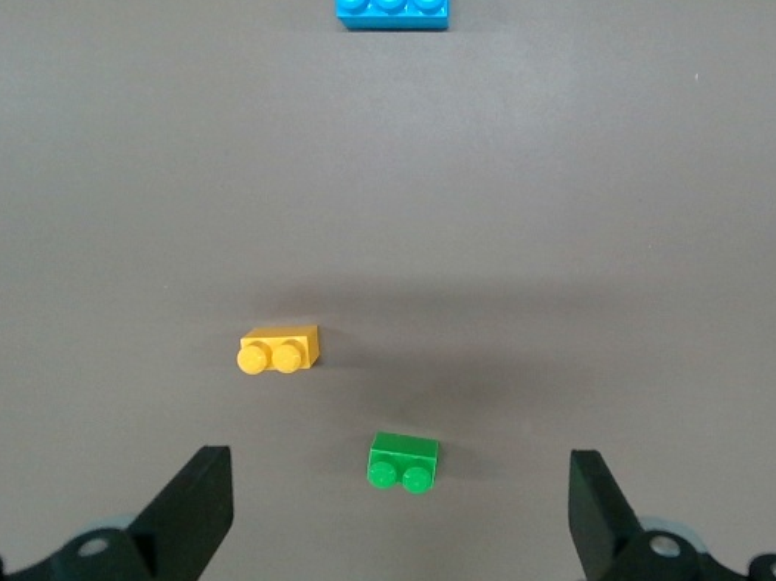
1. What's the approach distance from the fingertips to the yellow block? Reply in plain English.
The axial distance from the jaws to the yellow block is 33.4 cm.
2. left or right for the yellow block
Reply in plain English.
Aligning the TCP with the yellow block requires a shift to the left.
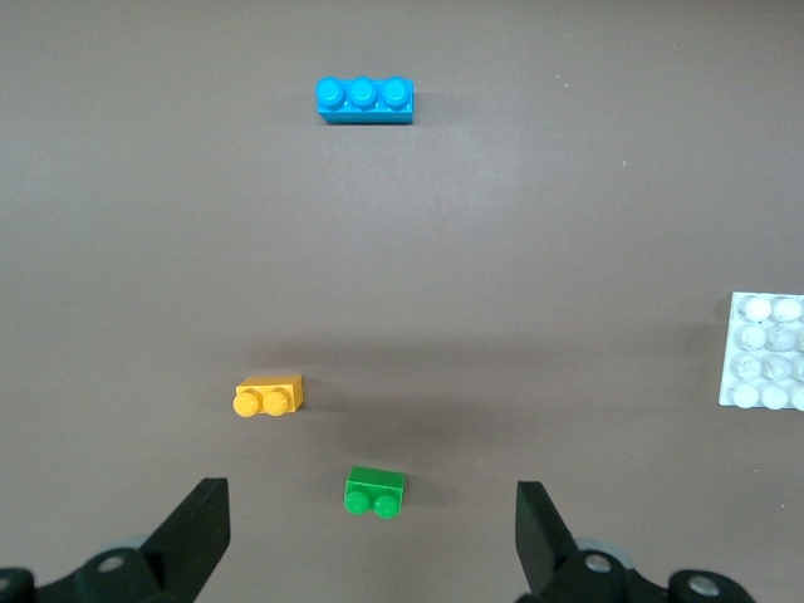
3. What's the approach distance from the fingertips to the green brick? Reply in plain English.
The axial distance from the jaws to the green brick is 35.1 cm.
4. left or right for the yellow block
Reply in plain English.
Aligning the TCP with the yellow block requires a shift to the left.
